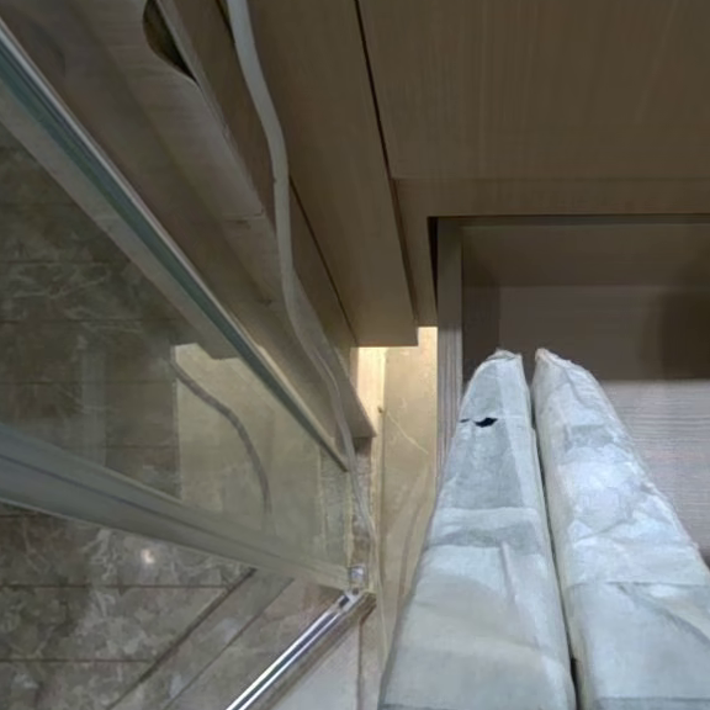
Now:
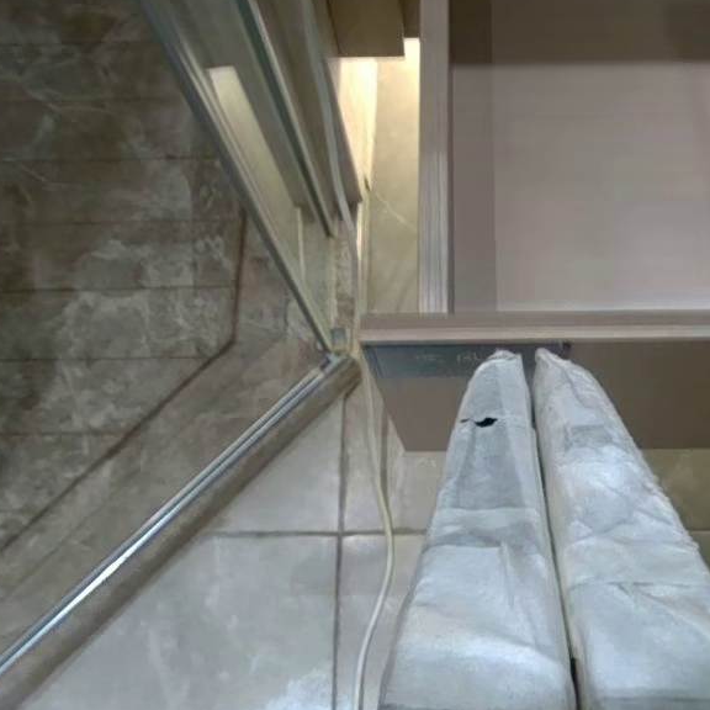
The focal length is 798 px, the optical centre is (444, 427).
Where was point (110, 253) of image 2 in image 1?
[143, 478]
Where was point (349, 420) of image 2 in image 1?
[365, 644]
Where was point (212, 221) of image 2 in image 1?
[239, 447]
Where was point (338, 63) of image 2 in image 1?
[352, 348]
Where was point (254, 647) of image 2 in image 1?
out of view
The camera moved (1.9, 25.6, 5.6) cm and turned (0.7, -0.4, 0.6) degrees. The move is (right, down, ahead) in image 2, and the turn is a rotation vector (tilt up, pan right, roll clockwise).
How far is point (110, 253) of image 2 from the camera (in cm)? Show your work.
Same point in image 1: (143, 478)
Lens distortion: small
Corrected for the turn = (143, 478) rotated by (-0.7, 0.4, -0.6) degrees = (150, 491)
Parallax in y = 491 − 253 = 238 px
Pixels from centre = 491 − 427 = 64 px
Depth = (focal length × move down − pixels from centre × move ahead) / parallax = (798 × 25.6 − 64 × 5.6) / 238 = (20428.8 − 358.4) / 238 = 20070.4 / 238 = 84.3 cm
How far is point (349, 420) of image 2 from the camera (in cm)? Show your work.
Same point in image 1: (365, 644)
Lens distortion: small
Corrected for the turn = (365, 644) rotated by (-0.7, 0.4, -0.6) degrees = (373, 655)
Parallax in y = 655 − 420 = 235 px
Pixels from centre = 655 − 427 = 228 px
Depth = (focal length × move down − pixels from centre × move ahead) / parallax = (798 × 25.6 − 228 × 5.6) / 235 = (20428.8 − 1276.8) / 235 = 19152 / 235 = 81.5 cm
